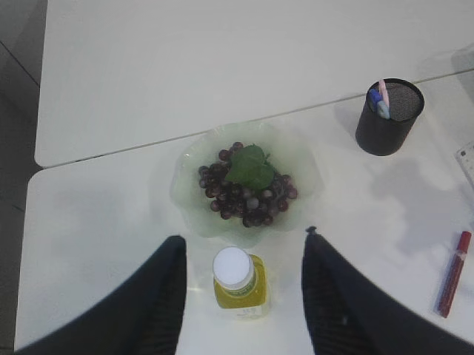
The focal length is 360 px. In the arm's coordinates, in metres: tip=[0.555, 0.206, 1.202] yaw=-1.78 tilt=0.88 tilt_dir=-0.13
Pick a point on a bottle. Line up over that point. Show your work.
Bottle: pixel (237, 281)
Going straight down, the gripper lands at: (270, 343)
Error right in the image ≈ -0.027 m
Error up in the image ≈ 0.043 m
Image right, in the arm's axes = (cos(yaw), sin(yaw)) = (cos(-1.78), sin(-1.78)) = (-0.208, -0.978)
Image up, in the arm's axes = (-sin(yaw), cos(yaw)) = (0.978, -0.208)
Move = error right · image right + error up · image up = -0.027 · (-0.208, -0.978) + 0.043 · (0.978, -0.208) = (0.048, 0.017) m
Target = tip + move = (0.555, 0.206) + (0.048, 0.017) = (0.603, 0.223) m
Length of the move = √(0.048² + 0.017²) = 0.051 m
Already lined up (within 0.02 m)? 0.051 ≥ 0.02, so no
